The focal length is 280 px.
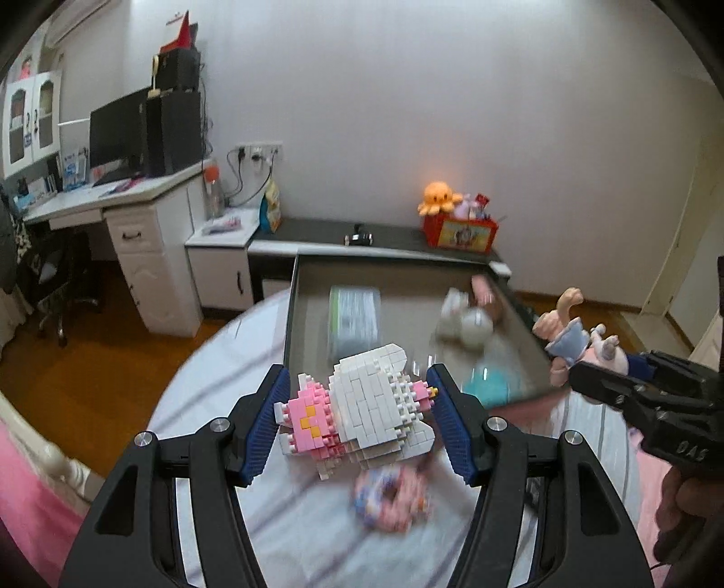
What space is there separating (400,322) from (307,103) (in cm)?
117.7

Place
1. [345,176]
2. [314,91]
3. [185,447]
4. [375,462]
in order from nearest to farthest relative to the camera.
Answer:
[185,447] → [375,462] → [314,91] → [345,176]

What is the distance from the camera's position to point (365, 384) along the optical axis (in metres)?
0.092

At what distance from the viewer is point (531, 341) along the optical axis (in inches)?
11.11

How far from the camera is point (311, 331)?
31.4 centimetres

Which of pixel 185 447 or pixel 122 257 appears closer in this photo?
pixel 185 447

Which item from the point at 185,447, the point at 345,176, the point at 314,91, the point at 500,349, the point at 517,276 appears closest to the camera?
the point at 185,447

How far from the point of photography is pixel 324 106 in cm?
104.5

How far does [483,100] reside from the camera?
0.993 meters

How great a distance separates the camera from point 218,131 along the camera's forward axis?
1074 millimetres

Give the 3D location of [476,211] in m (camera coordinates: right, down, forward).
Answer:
(0.610, -0.436, 1.269)

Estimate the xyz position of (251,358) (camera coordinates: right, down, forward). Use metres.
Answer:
(-0.110, 0.064, 0.277)

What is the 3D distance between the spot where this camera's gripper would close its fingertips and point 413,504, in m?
0.125

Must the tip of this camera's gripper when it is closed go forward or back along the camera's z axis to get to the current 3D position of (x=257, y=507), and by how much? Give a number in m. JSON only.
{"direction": "forward", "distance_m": 0.026}

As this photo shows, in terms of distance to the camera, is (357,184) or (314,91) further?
(357,184)

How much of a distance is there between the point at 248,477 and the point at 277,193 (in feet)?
4.301

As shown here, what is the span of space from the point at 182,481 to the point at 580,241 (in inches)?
85.37

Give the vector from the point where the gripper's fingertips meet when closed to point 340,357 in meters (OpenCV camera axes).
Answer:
(-0.015, 0.024, 0.139)

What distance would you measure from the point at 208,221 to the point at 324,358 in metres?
1.177

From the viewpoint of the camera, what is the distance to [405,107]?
1.049 metres

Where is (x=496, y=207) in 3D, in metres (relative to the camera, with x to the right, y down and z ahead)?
(0.774, -0.491, 1.335)

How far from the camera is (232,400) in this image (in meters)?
0.231

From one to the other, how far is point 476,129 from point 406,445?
1.447 meters

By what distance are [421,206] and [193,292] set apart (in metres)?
1.152

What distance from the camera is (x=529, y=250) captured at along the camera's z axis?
1483 millimetres

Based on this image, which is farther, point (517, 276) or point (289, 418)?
point (517, 276)

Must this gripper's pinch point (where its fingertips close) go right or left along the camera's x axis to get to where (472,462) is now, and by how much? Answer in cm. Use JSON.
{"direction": "right", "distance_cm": 3.3}
